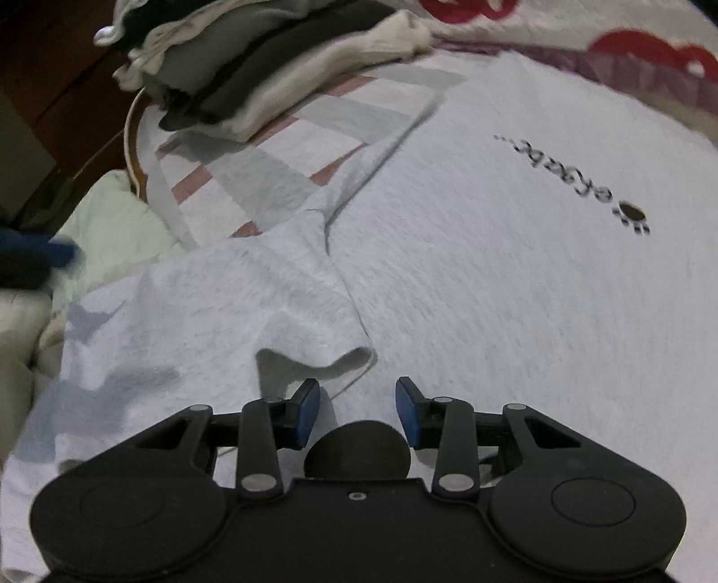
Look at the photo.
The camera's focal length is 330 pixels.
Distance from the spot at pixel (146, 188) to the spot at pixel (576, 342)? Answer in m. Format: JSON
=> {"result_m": 0.578}
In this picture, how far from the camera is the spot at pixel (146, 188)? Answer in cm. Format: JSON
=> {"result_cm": 43.2}
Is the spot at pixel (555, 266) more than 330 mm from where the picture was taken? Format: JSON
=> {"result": false}
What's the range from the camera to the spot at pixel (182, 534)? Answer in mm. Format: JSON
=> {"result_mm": 38}
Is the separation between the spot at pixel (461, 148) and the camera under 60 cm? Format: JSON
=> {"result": true}
